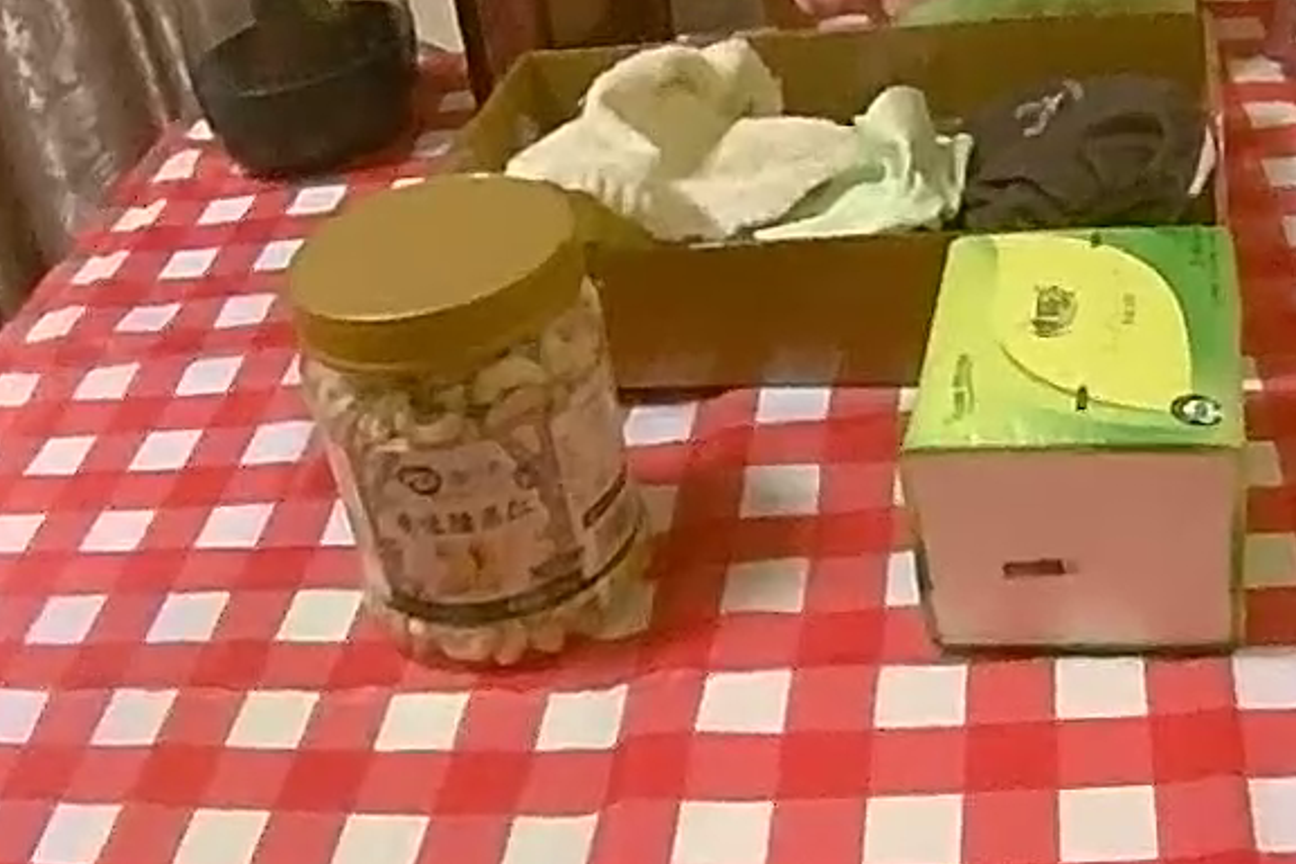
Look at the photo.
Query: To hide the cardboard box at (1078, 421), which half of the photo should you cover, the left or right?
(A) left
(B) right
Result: B
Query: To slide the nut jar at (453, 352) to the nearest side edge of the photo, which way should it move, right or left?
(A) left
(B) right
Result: A
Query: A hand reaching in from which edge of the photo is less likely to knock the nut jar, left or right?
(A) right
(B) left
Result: A
